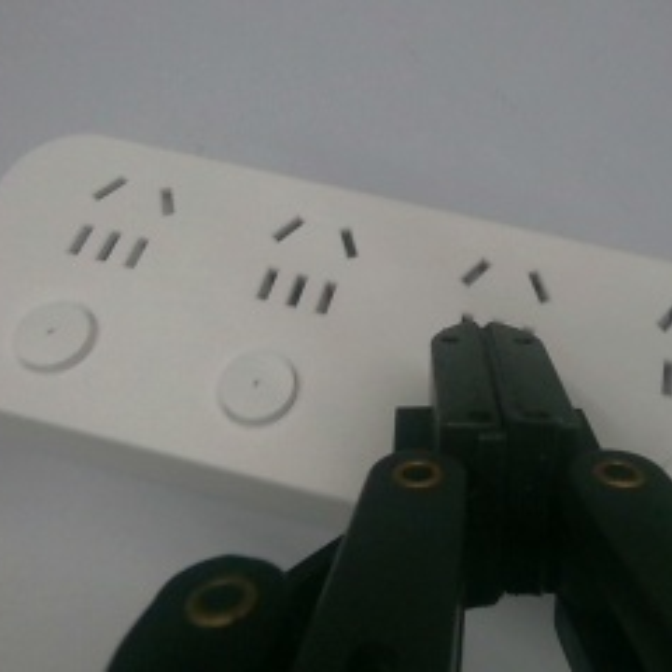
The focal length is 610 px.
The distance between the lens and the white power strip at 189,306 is 12.4 centimeters.
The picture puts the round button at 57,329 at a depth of 11.9 centimeters.
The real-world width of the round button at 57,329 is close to 1.5 centimeters.
